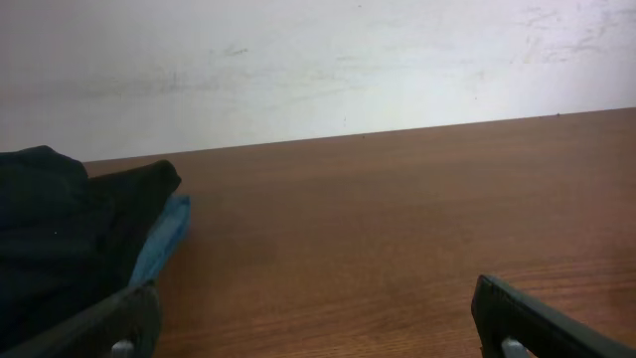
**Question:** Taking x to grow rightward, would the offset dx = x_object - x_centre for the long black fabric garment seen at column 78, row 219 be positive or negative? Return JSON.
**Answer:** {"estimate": "negative"}

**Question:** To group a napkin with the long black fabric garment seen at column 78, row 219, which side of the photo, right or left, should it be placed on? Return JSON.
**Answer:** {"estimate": "left"}

